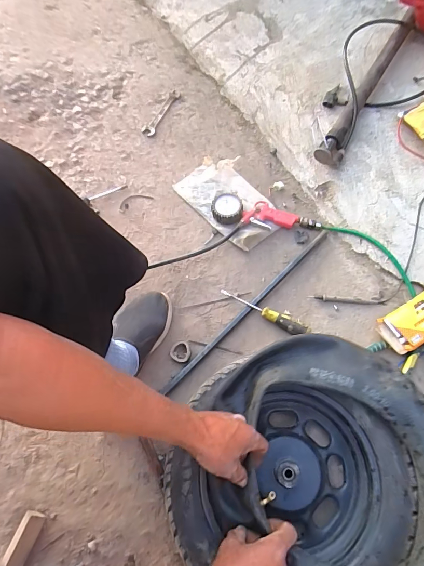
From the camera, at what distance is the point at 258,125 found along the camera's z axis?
3.097 feet

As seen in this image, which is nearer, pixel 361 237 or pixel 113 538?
pixel 113 538

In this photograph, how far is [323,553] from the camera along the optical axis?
481 mm

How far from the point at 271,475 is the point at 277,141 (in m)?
0.792

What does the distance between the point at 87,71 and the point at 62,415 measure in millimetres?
1112

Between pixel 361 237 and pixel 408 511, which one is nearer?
pixel 408 511

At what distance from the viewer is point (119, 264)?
0.505 m

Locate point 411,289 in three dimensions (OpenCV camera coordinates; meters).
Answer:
(0.422, 0.015, 0.689)

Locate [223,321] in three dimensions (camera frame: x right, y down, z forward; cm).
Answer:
(2.7, 8.3, 70.5)

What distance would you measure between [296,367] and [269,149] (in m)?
0.608

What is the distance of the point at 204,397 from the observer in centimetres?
55.3

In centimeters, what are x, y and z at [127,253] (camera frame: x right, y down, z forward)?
(-12.0, -4.0, 49.7)

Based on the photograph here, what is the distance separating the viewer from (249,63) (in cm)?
103.2

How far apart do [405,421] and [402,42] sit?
949mm

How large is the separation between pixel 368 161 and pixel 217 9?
790mm

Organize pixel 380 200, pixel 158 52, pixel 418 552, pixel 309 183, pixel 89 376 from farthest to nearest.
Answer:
pixel 158 52 > pixel 309 183 > pixel 380 200 > pixel 418 552 > pixel 89 376

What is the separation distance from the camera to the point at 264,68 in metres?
1.002

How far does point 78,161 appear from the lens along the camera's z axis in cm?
93.1

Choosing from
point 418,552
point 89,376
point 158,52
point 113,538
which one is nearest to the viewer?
point 89,376

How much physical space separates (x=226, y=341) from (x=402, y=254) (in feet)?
1.382

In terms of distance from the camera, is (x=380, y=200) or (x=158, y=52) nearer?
(x=380, y=200)

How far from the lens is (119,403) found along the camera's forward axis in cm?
34.5

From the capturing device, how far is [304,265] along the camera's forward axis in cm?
74.7
